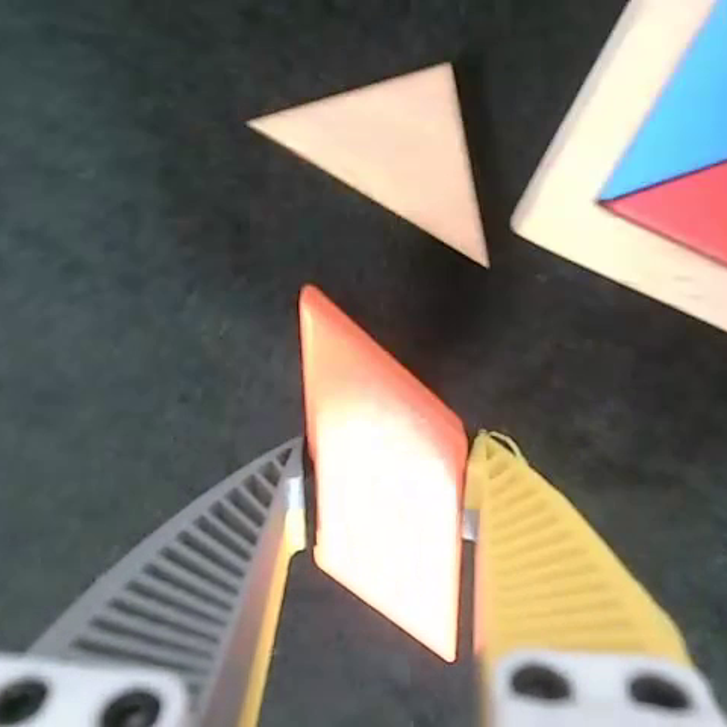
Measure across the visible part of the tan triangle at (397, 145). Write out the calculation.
Real size ≈ 2.5 cm
Edges: (367, 195), (446, 64)
Apparent size = √((446 − 367)² + (195 − 64)²) = 153 px
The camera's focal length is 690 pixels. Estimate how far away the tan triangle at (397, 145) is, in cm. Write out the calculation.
Depth = focal length × real size / apparent size = 690 × 2.5 / 153 = 11.3 cm
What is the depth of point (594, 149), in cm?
11.6
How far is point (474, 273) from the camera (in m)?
0.130
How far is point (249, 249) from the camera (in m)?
0.131
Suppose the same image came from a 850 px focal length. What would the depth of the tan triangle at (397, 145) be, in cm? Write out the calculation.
Depth = focal length × real size / apparent size = 850 × 2.5 / 153 = 13.9 cm
